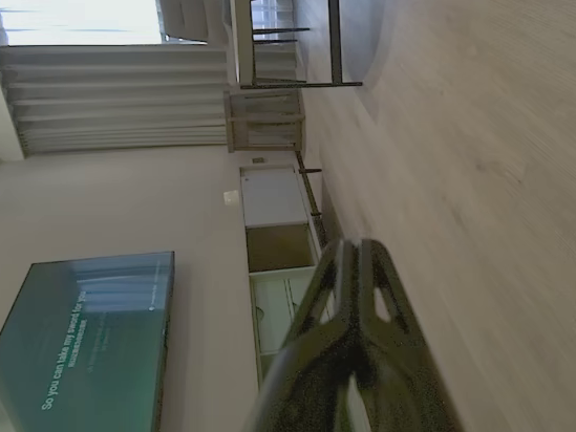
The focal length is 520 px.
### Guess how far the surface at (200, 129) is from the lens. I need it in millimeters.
4464mm.

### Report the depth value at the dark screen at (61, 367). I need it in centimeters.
266.5cm.

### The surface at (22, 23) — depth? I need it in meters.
4.024m.

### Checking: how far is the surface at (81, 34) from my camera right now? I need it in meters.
4.090m.

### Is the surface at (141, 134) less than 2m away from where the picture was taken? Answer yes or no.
No.

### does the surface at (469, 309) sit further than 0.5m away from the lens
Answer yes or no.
Yes.

